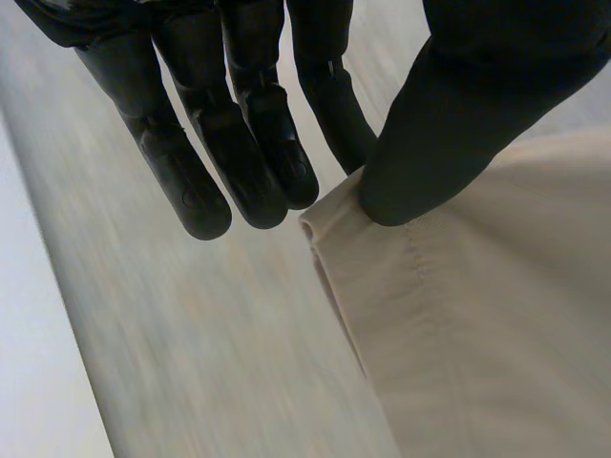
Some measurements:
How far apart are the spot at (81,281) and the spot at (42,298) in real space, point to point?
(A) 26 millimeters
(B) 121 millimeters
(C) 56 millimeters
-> C
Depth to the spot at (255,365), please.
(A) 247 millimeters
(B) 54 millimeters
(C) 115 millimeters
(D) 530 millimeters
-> D
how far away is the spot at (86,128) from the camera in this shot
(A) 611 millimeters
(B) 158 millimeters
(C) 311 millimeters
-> A
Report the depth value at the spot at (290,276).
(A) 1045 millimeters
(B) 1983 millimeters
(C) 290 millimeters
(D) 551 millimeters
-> D
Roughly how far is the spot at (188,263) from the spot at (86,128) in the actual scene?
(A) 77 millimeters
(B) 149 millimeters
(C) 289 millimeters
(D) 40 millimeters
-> C
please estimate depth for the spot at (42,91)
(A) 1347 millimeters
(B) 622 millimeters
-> B
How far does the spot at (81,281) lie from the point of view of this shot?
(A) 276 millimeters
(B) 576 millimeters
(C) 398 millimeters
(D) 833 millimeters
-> B
